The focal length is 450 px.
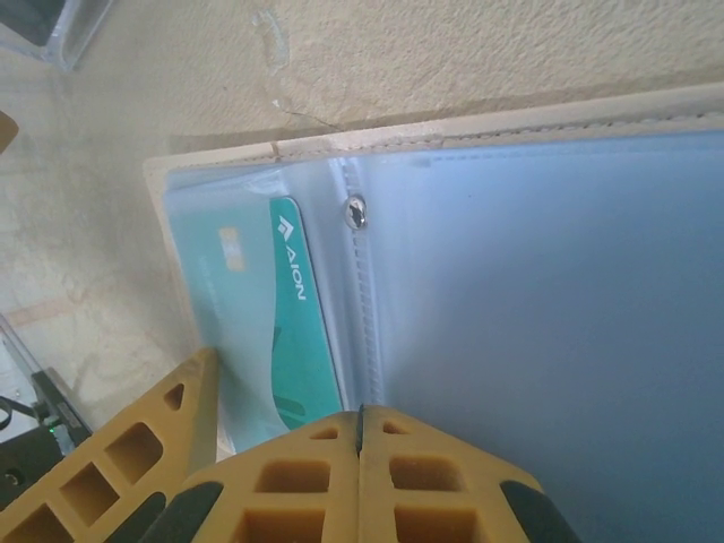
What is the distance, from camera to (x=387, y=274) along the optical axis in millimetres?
90

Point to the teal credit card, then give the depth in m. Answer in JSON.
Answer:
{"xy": [303, 328], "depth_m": 0.106}

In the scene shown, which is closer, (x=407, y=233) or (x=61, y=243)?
(x=407, y=233)

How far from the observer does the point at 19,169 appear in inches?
11.20

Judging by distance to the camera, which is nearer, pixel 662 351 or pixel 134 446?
pixel 662 351

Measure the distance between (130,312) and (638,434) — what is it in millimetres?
208

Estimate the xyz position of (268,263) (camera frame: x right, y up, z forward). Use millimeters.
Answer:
(-22, 1, 108)

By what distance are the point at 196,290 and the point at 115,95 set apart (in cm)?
8.2

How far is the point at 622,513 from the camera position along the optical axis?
0.074m

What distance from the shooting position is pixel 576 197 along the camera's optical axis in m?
0.063

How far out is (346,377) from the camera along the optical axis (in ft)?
0.340

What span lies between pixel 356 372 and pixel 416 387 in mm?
15

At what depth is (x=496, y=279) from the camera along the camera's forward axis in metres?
0.074

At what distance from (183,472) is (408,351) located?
6.1 cm

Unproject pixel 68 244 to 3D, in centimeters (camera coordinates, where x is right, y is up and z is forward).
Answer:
(-16.6, 1.4, 25.3)

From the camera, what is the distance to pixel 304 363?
0.110 meters

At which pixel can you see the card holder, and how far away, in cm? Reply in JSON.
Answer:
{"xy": [509, 126], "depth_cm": 6.7}

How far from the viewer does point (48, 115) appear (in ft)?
0.710

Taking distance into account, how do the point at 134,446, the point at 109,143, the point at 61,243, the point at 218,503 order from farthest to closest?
the point at 61,243 → the point at 109,143 → the point at 134,446 → the point at 218,503
